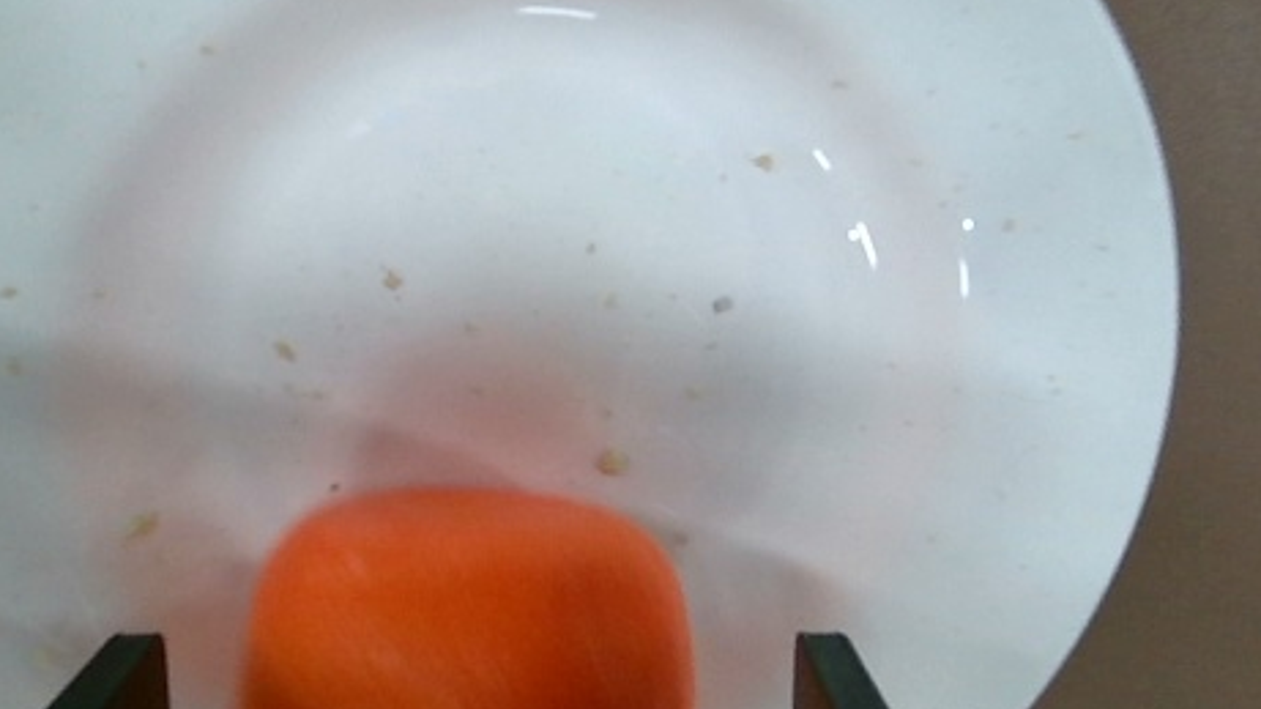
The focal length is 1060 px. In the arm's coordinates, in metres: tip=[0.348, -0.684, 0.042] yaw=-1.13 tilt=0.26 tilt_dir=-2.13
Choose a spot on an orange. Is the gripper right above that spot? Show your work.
Orange: pixel (466, 688)
Going straight down, the gripper lands at: (484, 656)
Error right in the picture: about -0.003 m
Error up in the picture: about 0.007 m, after correcting for the viewing angle (in raw pixels, the point is below the landing spot)
Picture right, in the arm's axes = (cos(yaw), sin(yaw)) = (cos(-1.13), sin(-1.13)) = (0.427, -0.904)
Picture up, in the arm's axes = (-sin(yaw), cos(yaw)) = (0.904, 0.427)
Move = error right * picture right + error up * picture up = -0.003 * (0.427, -0.904) + 0.007 * (0.904, 0.427) = (0.005, 0.006) m
Target = tip + move = (0.348, -0.684) + (0.005, 0.006) = (0.353, -0.678) m
Length of the move = sqrt(0.005^2 + 0.006^2) = 0.008 m
Lined up (within 0.02 m)? 0.008 < 0.02, so yes
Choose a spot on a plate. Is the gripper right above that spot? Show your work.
Plate: pixel (488, 135)
Going straight down, the gripper lands at: (484, 656)
Error right in the picture: about 0.007 m
Error up in the picture: about 0.074 m
Picture right, in the arm's axes = (cos(yaw), sin(yaw)) = (cos(-1.13), sin(-1.13)) = (0.427, -0.904)
Picture up, in the arm's axes = (-sin(yaw), cos(yaw)) = (0.904, 0.427)
Move = error right * picture right + error up * picture up = 0.007 * (0.427, -0.904) + 0.074 * (0.904, 0.427) = (0.070, 0.025) m
Target = tip + move = (0.348, -0.684) + (0.070, 0.025) = (0.418, -0.659) m
Length of the move = sqrt(0.070^2 + 0.025^2) = 0.074 m
Lined up (within 0.02 m)? 0.074 >= 0.02, so no
